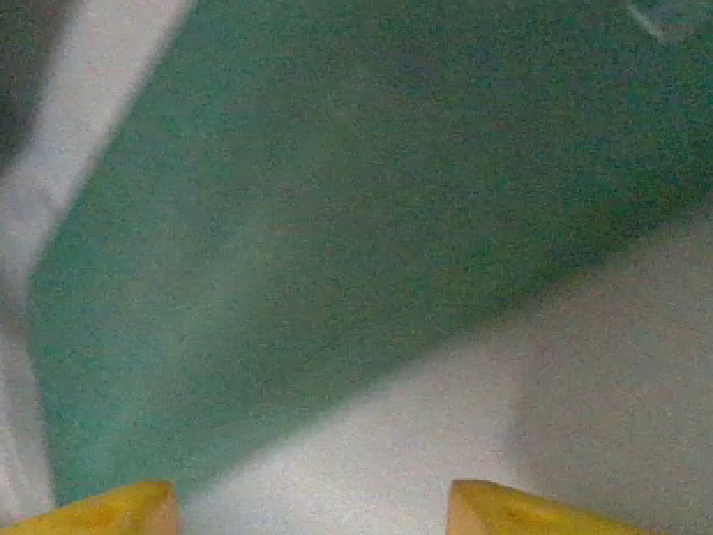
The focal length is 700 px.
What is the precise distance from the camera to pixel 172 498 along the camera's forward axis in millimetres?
87

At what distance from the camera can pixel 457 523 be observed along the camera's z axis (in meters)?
0.088

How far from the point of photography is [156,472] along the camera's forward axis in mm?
160

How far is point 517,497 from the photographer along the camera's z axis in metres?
0.085

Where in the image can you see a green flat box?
(450, 122)
